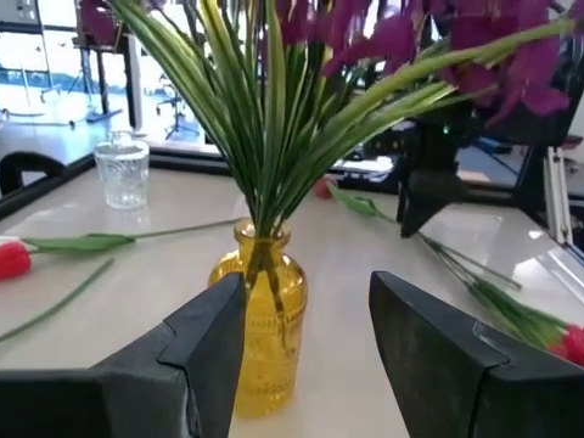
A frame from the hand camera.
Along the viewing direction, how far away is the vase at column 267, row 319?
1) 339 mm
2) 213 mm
2
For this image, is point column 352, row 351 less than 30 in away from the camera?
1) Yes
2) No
1
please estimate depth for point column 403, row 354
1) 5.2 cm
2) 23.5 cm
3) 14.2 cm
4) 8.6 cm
4
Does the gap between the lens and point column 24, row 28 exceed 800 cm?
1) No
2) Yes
1
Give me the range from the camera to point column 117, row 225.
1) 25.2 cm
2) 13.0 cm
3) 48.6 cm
3
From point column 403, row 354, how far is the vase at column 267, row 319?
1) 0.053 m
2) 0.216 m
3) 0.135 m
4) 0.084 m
3
